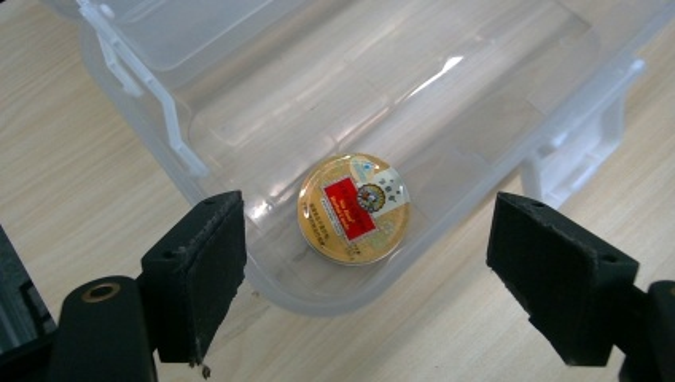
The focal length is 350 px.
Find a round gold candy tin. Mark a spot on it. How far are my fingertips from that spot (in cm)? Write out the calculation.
Where the fingertips would meet: pixel (367, 214), depth ≈ 11.4 cm
Round gold candy tin: pixel (352, 199), depth ≈ 21.4 cm
Forward = object depth − fingertip depth = 21.4 − 11.4 = 10.0 cm
Right of the fingertips ≈ 0.0 cm
Down from the fingertips ≈ -0.2 cm
Straight-line distance = √(forward² + right² + down²) = √(10.0² + 0.0² + (-0.2)²) = 10.0 cm
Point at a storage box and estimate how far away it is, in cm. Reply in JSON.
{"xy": [467, 89], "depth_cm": 26.4}
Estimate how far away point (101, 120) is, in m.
0.260
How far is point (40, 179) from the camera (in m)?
0.248
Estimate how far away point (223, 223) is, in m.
0.082
